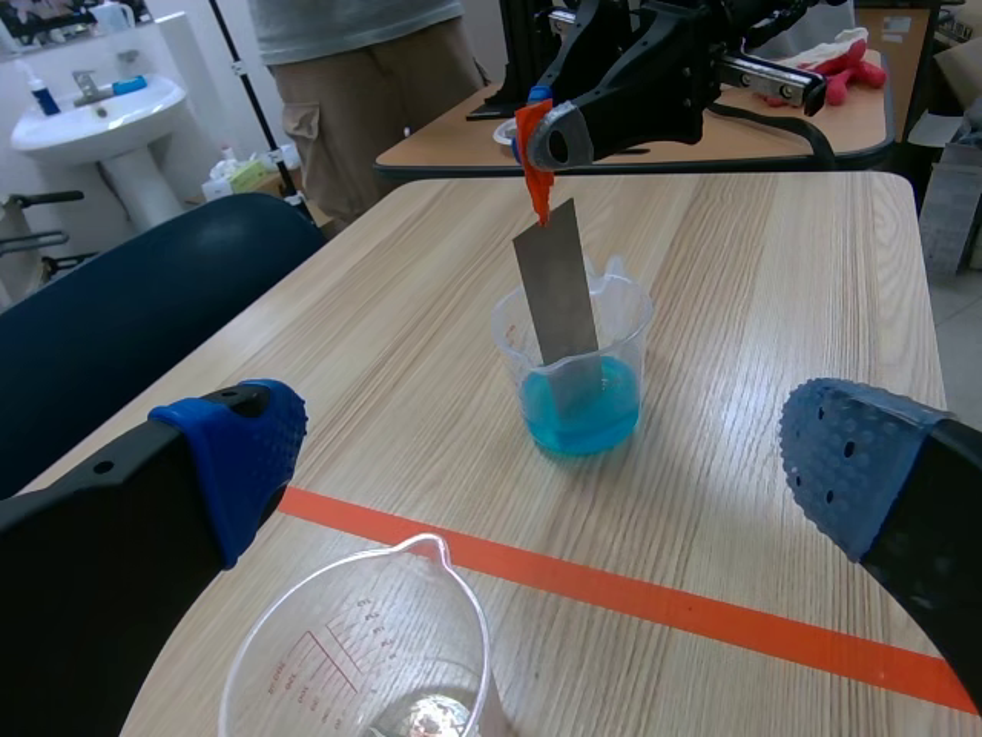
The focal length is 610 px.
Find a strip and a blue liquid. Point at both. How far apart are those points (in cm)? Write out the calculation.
Strip: pixel (895, 668), depth ≈ 24.9 cm
Blue liquid: pixel (602, 421), depth ≈ 35.6 cm
Offset in the image plane ≈ 14.2 cm
Depth offset = 35.6 − 24.9 = 10.7 cm
Straight-line distance = √(offset in the image plane² + depth offset²) = √(14.2² + 10.7²) = 17.8 cm
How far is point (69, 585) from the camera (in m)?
0.07
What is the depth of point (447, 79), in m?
1.18
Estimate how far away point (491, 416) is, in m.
0.42
